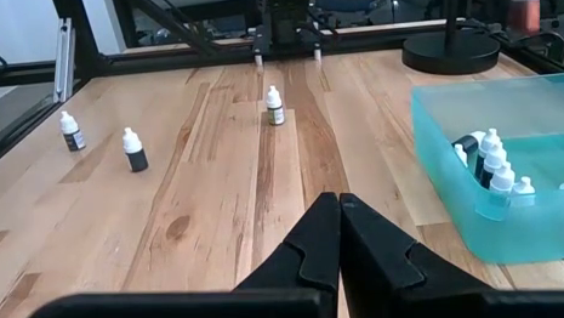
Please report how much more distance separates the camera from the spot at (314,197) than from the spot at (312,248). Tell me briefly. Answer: The spot at (314,197) is 29.1 centimeters farther back.
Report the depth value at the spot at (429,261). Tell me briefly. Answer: 6.6 centimeters.
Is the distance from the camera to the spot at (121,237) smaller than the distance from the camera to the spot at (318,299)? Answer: nope
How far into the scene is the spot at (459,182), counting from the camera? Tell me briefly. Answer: About 28.3 centimeters from the camera.
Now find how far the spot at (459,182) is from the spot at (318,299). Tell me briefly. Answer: Somewhere around 27.8 centimeters.
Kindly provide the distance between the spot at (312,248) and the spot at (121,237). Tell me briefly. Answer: About 31.2 centimeters, straight-line.
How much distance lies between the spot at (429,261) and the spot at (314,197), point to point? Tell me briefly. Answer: 29.7 centimeters or so.
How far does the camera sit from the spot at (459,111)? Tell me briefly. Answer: Looks like 39.9 centimeters.
